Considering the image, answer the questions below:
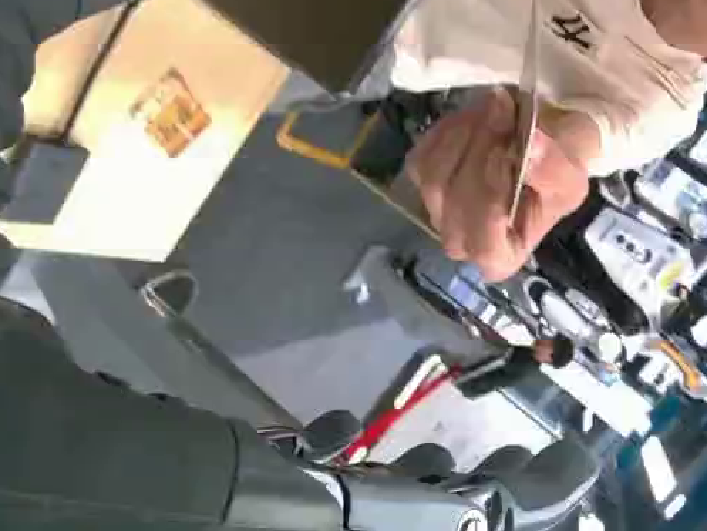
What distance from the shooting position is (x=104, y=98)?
20.00 inches

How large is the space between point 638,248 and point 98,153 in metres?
1.760

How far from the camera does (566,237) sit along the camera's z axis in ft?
6.580

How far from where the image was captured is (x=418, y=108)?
250.5cm

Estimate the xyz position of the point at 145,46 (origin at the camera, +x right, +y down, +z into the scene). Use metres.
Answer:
(-0.158, -0.169, 0.509)

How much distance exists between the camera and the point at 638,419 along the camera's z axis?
516.1 cm

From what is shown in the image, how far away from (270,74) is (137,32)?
0.593 ft

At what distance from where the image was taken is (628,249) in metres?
1.904

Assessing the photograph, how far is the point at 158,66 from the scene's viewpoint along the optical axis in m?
0.532

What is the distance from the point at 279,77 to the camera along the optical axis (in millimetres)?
668

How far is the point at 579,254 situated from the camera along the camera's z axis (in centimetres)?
198.7

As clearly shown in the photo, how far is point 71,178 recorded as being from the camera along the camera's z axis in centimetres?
50.8

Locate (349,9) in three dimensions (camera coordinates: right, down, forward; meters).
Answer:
(-0.001, -0.110, 0.273)

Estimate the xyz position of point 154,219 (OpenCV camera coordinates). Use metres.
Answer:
(-0.197, -0.045, 0.651)
